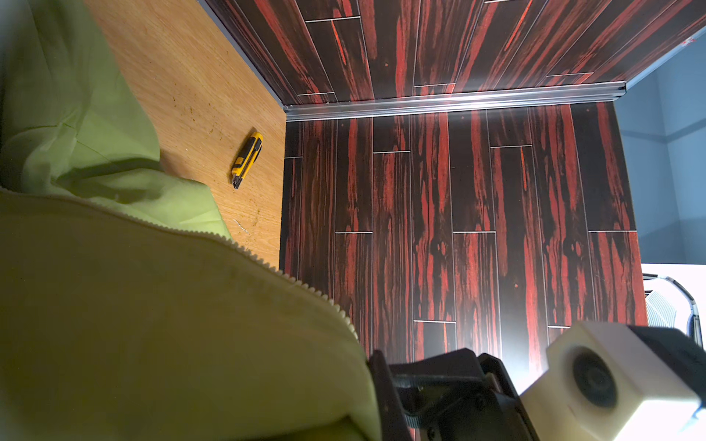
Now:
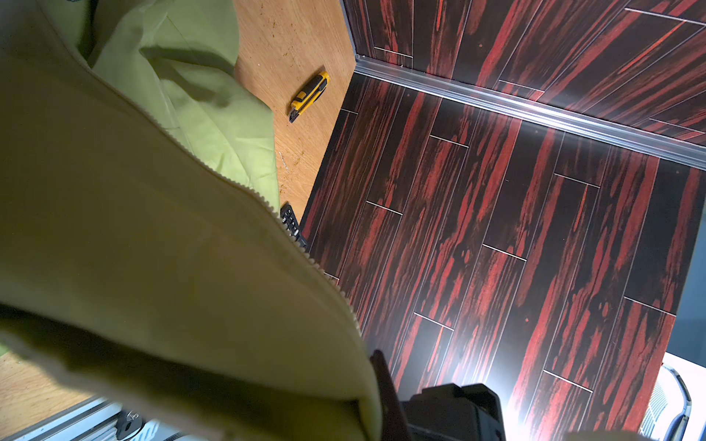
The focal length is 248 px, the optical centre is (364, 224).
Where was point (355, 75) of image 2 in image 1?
[289, 124]
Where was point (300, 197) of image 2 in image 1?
[270, 253]
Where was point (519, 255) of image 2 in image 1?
[487, 229]
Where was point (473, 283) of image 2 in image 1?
[457, 271]
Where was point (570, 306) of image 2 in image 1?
[548, 257]
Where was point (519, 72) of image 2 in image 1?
[427, 74]
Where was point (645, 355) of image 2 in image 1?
[627, 276]
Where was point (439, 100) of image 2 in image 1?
[371, 120]
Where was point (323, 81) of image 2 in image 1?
[257, 140]
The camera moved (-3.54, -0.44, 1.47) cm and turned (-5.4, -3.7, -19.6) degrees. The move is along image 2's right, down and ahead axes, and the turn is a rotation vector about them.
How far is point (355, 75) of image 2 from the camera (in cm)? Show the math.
In image 1: (289, 124)
Lens distortion: small, but non-square pixels can throw off triangulation
Depth ≈ 75.8 cm
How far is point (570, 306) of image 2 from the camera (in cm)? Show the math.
In image 1: (548, 257)
Lens distortion: small
Without the rotation = (548, 257) rotated by (5.4, 3.7, 19.6) degrees = (551, 299)
Disparity in x = 551 - 570 = -19 px
Pixels from centre = 551 - 364 = 187 px
Depth = (focal length × move right - pixels from centre × move ahead) / disparity = (248 × (-3.54) - 187 × 1.47) / (-19) = (-877.92 - 274.89) / (-19) = -1152.81 / (-19) = 60.7 cm
